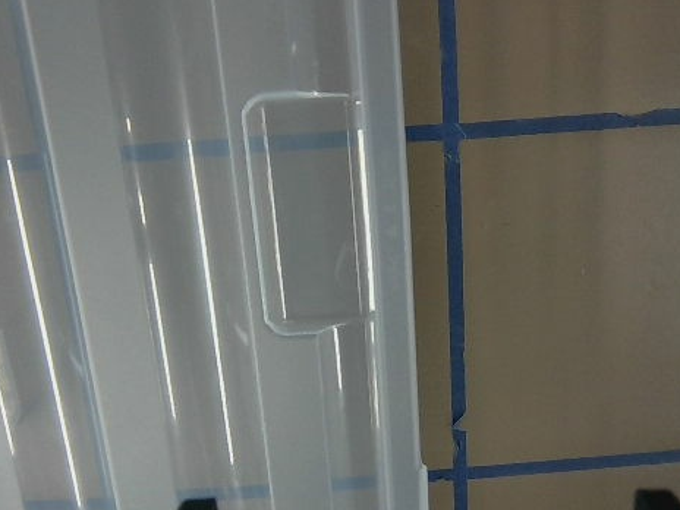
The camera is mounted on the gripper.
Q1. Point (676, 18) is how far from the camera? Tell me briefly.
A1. Maybe 15.6 inches.

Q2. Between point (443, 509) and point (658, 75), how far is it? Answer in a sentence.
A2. It's about 12.8 inches.

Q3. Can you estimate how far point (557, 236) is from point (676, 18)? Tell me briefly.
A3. Somewhere around 5.8 inches.

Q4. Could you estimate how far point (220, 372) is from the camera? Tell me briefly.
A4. Somewhere near 17.9 inches.

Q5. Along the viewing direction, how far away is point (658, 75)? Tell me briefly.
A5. Depth: 16.0 inches.

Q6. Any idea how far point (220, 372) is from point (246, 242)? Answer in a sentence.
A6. My estimate is 3.6 inches.

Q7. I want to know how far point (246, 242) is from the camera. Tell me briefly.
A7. Depth: 17.0 inches.

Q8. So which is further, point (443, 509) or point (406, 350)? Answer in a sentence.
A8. Point (443, 509) is the farther one.

